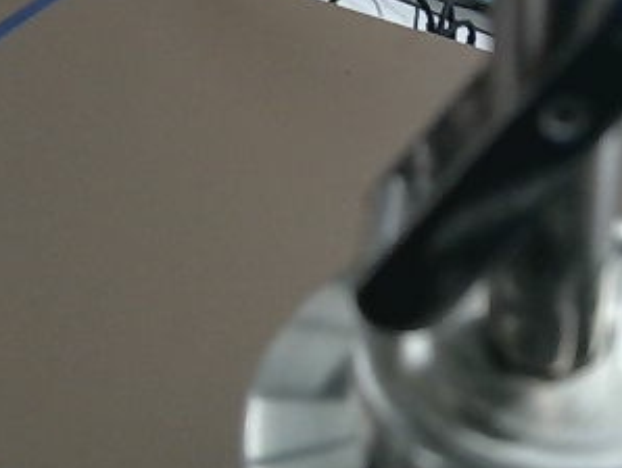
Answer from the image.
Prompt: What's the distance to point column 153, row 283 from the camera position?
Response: 0.433 metres.

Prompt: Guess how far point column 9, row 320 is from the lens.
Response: 0.409 metres.

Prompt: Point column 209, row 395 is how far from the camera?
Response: 0.391 metres.

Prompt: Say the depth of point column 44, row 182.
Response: 0.475 metres.

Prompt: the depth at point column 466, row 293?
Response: 0.137 metres.

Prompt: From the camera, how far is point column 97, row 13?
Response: 0.598 metres.

